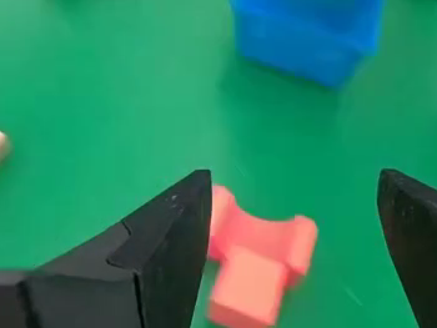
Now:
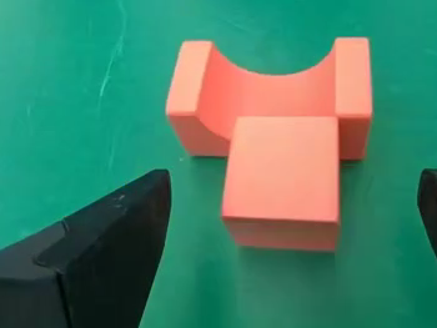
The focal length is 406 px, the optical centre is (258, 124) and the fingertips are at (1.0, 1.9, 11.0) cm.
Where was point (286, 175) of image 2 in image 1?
[253, 291]
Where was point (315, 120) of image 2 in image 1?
[273, 261]
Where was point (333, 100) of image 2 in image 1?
[287, 253]
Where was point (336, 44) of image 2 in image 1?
[295, 217]
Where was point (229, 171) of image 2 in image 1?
[220, 275]
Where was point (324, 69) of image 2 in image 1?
[286, 233]
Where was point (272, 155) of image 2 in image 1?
[248, 277]
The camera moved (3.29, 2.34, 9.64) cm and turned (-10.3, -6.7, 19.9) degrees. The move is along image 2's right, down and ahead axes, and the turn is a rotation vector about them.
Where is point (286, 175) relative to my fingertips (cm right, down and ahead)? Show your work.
Same point in image 1: (253, 291)
Lens distortion: small
Corrected for the turn = (253, 291) rotated by (10.3, 6.7, -19.9) degrees = (342, 198)
Parallax in x = 342 - 286 = 56 px
Pixels from centre = 342 - 258 = 84 px
Depth = (focal length × move right - pixels from centre × move ahead) / parallax = (406 × 3.29 - 84 × 9.64) / 56 = (1335.74 - 809.76) / 56 = 525.98 / 56 = 9.4 cm
Right of the camera = (x - centre x) × depth / focal length = (286 - 258) × 9.4 / 406 = 0.6 cm
Down from the camera = (y - centre y) × depth / focal length = (175 - 124) × 9.4 / 406 = 1.2 cm
Offset = (right, down, depth) - fingertips = (0.6, 1.2, 9.4) - (1.0, 1.9, 11.0) = (-0.4, -0.7, -1.6) cm
Is that point where the fingertips would close? maybe
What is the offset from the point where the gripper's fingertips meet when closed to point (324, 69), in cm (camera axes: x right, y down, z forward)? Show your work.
Same point in image 1: (286, 233)
Lens distortion: small
Corrected for the turn = (286, 233) rotated by (10.3, 6.7, -19.9) degrees = (355, 136)
Parallax in y = 136 - 69 = 67 px
Pixels from centre = 136 - 124 = 12 px
Depth = (focal length × move down - pixels from centre × move ahead) / parallax = (406 × 2.34 - 12 × 9.64) / 67 = (950.04 - 115.68) / 67 = 834.36 / 67 = 12.5 cm
Right of the camera = (x - centre x) × depth / focal length = (324 - 258) × 12.5 / 406 = 2.0 cm
Down from the camera = (y - centre y) × depth / focal length = (69 - 124) × 12.5 / 406 = -1.7 cm
Offset = (right, down, depth) - fingertips = (2.0, -1.7, 12.5) - (1.0, 1.9, 11.0) = (1.0, -3.6, 1.5) cm
Is that point where the fingertips would close? no
